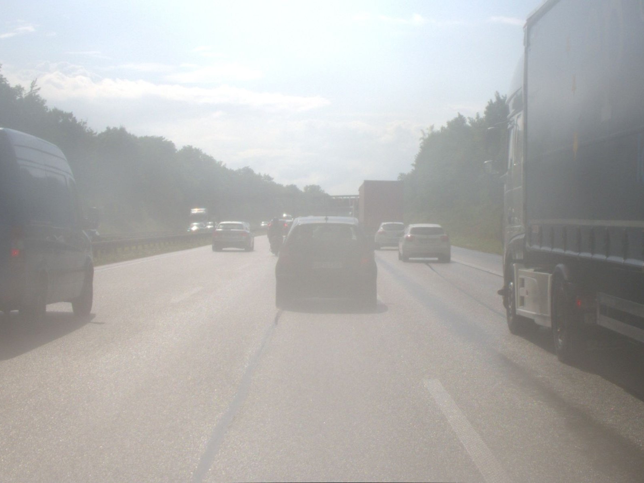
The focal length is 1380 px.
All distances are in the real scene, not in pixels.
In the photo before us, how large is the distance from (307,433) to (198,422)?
858mm

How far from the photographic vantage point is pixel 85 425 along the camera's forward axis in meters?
10.1

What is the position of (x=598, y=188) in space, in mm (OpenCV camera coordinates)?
(2642, -499, 13142)

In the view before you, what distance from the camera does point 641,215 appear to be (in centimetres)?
1117

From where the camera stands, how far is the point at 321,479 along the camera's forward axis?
8.30 m

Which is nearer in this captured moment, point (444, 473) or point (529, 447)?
point (444, 473)

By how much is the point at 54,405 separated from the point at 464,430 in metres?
3.44

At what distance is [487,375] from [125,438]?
5.03 metres

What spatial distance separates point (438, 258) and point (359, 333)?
31.7 metres

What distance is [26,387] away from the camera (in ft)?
40.9

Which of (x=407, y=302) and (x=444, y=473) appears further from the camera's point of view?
(x=407, y=302)

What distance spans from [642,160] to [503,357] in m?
5.11

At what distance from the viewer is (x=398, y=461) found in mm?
8864

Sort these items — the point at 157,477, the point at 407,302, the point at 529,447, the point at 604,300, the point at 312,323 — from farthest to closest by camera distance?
1. the point at 407,302
2. the point at 312,323
3. the point at 604,300
4. the point at 529,447
5. the point at 157,477

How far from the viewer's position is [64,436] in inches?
381

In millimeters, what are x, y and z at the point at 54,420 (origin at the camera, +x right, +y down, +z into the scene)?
(-2054, 1363, 10601)

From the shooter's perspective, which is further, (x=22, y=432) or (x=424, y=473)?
(x=22, y=432)

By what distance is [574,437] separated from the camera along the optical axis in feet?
32.7

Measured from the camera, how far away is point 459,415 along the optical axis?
11.1m

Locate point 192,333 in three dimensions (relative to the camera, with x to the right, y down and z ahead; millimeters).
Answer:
(-1744, 1236, 18608)

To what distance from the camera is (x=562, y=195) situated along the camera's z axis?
15184 millimetres

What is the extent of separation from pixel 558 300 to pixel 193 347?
171 inches

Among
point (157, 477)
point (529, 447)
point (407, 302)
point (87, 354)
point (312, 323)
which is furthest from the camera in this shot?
point (407, 302)
